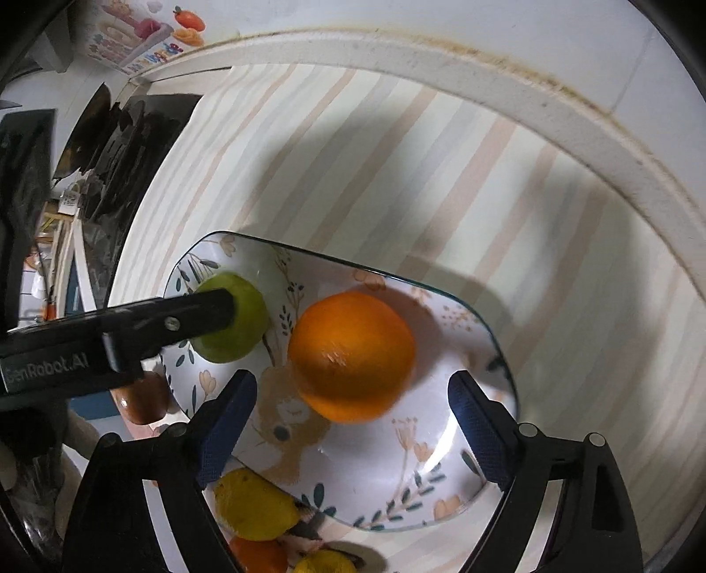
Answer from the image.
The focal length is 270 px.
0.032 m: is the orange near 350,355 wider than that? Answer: yes
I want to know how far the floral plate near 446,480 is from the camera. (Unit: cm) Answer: Looks like 13 cm.
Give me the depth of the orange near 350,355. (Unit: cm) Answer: Close to 11 cm.
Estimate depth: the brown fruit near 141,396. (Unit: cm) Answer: About 20 cm from the camera.
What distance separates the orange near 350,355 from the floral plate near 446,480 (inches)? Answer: 4 in
